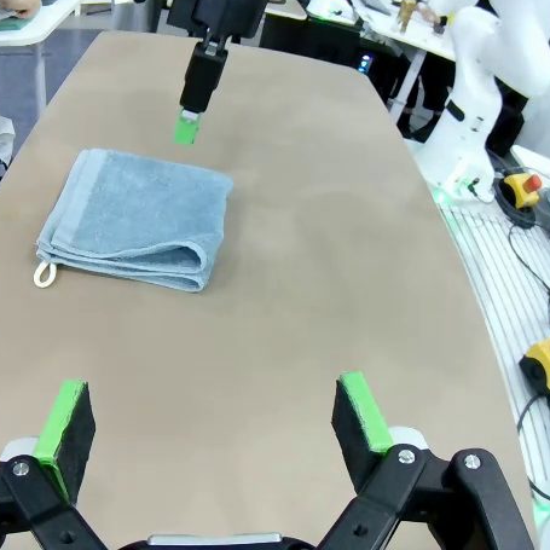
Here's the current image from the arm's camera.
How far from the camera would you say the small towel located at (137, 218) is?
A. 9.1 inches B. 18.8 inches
B. 18.8 inches
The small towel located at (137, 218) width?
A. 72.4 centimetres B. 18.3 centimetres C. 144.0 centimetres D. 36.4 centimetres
B. 18.3 centimetres
